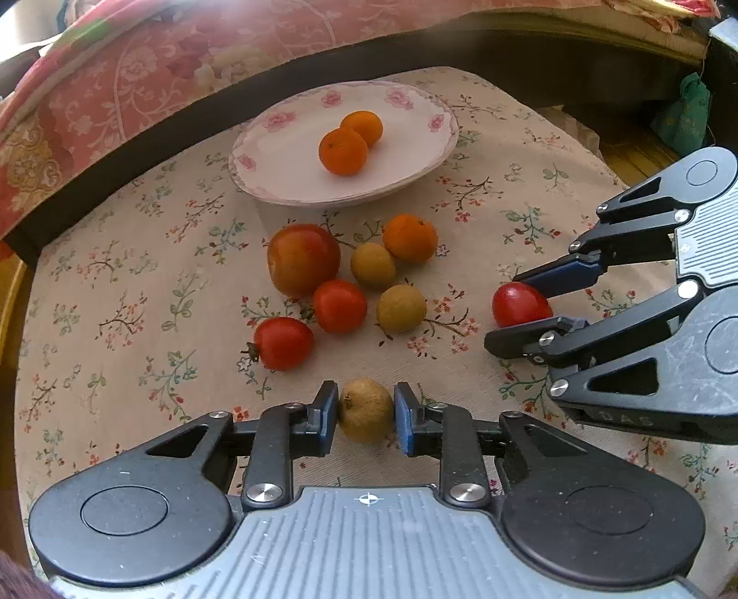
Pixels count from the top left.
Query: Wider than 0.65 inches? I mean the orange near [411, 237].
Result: yes
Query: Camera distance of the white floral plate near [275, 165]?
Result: roughly 10.4 inches
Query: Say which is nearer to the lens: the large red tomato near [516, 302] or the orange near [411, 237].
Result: the large red tomato
